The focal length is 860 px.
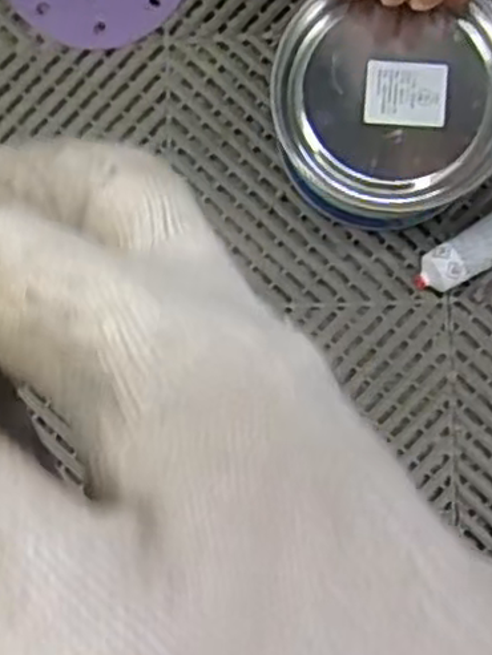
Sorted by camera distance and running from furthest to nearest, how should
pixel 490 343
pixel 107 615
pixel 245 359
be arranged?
pixel 490 343 → pixel 245 359 → pixel 107 615

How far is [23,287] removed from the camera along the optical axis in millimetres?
142

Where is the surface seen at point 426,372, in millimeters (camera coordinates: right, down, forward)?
(128, 33, 616)

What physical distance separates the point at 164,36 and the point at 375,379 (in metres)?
0.290

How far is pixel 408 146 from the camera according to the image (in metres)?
0.545

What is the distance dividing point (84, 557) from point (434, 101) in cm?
48.5

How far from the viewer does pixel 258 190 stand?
2.089 ft

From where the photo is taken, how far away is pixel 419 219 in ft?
2.025

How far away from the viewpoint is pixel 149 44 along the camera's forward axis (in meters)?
0.641

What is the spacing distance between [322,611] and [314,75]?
0.477m

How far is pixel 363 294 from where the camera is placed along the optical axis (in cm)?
62.6

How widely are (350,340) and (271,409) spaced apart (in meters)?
0.498

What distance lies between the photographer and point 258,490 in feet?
0.402

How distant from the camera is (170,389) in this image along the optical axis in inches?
5.17

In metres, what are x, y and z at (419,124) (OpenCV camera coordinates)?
(0.105, -0.123, 0.542)

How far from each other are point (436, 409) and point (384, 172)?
0.579ft

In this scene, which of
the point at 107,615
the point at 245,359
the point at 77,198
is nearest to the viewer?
the point at 107,615

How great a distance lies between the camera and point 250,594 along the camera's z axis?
11.3cm

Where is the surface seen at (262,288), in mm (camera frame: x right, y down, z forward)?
(12, -27, 640)

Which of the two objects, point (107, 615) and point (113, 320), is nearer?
point (107, 615)

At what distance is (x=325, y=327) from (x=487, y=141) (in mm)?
167

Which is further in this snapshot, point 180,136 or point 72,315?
point 180,136

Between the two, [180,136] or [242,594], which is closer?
[242,594]
